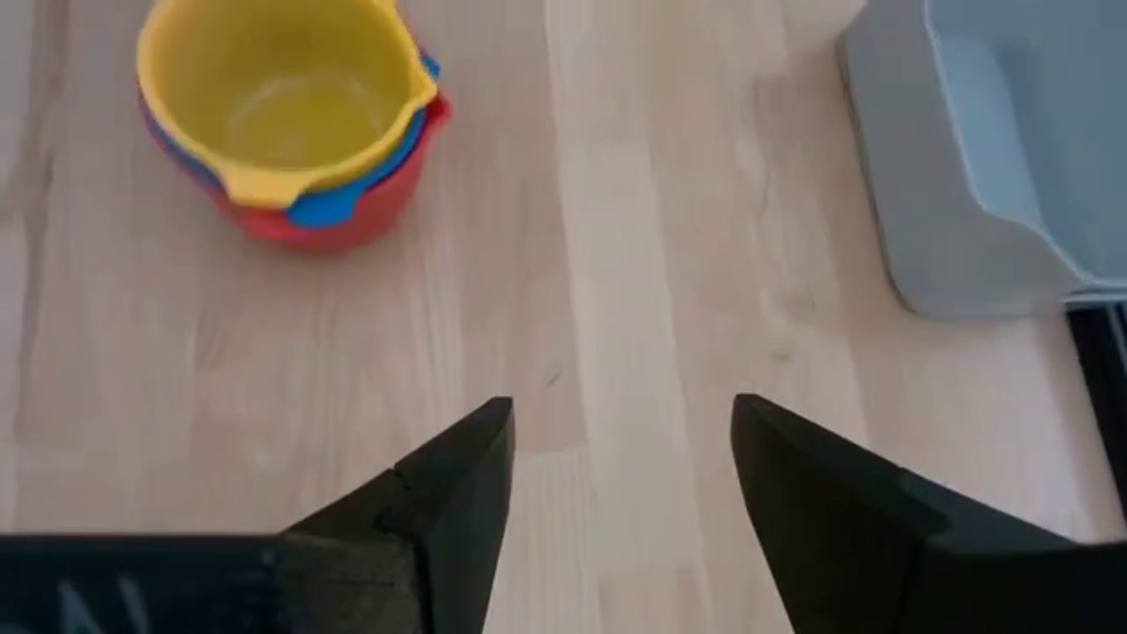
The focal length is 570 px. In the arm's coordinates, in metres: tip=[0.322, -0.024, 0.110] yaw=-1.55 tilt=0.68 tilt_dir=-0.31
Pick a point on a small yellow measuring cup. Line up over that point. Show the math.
Small yellow measuring cup: pixel (287, 81)
Where the gripper would land: (513, 448)
Error right in the image ~ -0.092 m
Error up in the image ~ 0.128 m
Image right, in the arm's axes = (cos(yaw), sin(yaw)) = (cos(-1.55), sin(-1.55)) = (0.021, -1.000)
Image up, in the arm's axes = (-sin(yaw), cos(yaw)) = (1.000, 0.021)
Move = error right * image right + error up * image up = -0.092 * (0.021, -1.000) + 0.128 * (1.000, 0.021) = (0.126, 0.095) m
Target = tip + move = (0.322, -0.024) + (0.126, 0.095) = (0.448, 0.071) m
Distance to move = sqrt(0.126**2 + 0.095**2) = 0.158 m
Lined up already (within 0.02 m)? 0.158 >= 0.02, so no
